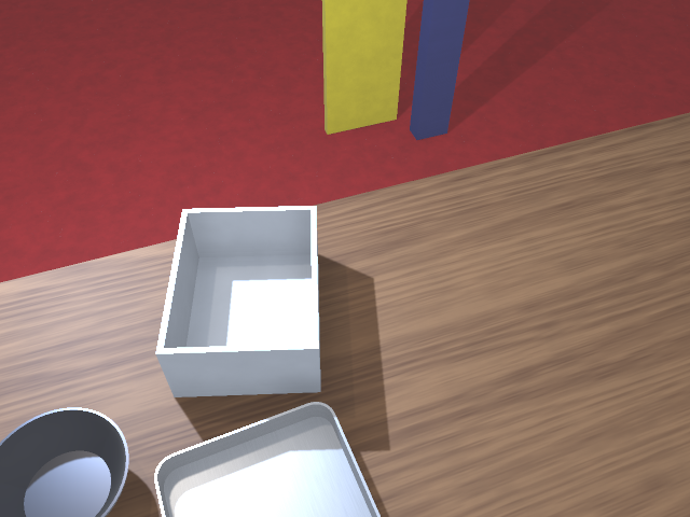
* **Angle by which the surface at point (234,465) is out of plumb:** 90°
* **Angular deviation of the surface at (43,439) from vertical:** 34°
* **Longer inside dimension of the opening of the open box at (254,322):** 18.8 cm
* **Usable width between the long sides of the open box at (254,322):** 14.6 cm
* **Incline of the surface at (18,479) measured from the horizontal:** 53°
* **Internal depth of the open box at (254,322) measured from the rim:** 8.1 cm
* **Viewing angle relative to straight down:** 41°
